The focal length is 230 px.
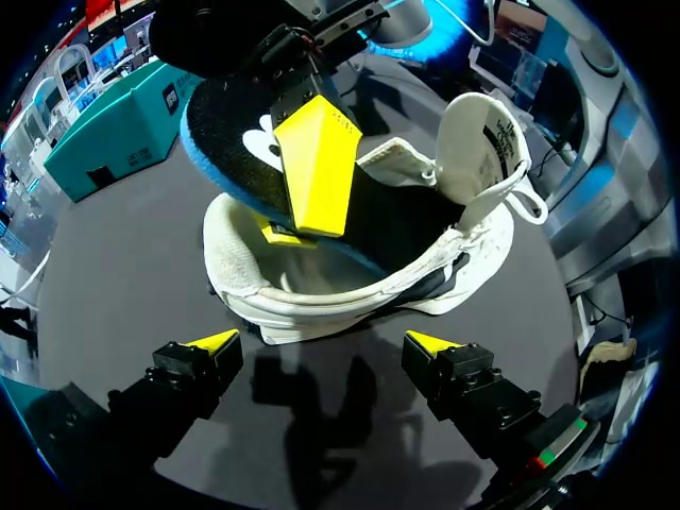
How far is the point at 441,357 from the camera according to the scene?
0.07 meters

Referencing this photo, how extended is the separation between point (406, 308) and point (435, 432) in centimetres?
13.0

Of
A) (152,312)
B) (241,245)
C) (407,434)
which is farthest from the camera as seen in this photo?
(152,312)

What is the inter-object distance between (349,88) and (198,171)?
0.36m

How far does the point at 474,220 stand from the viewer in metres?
0.10

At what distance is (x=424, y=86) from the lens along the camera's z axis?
46.7cm

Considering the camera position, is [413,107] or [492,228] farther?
[413,107]

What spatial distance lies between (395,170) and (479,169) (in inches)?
2.13

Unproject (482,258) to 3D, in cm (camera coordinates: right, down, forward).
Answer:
(13.2, 0.4, 16.7)

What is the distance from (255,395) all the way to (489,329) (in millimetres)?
238

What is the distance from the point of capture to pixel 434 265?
4.22 inches

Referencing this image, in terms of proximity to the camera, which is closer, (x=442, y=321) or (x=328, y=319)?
(x=328, y=319)

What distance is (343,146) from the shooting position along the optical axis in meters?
0.07

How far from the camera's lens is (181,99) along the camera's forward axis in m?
0.28

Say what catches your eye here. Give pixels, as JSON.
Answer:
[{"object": "insole", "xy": [230, 138]}, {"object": "shoe", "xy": [360, 267]}]

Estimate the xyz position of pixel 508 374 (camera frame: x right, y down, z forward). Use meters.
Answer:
(0.195, 0.133, 0.165)

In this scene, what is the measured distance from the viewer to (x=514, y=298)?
0.21 m

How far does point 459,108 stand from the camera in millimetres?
84
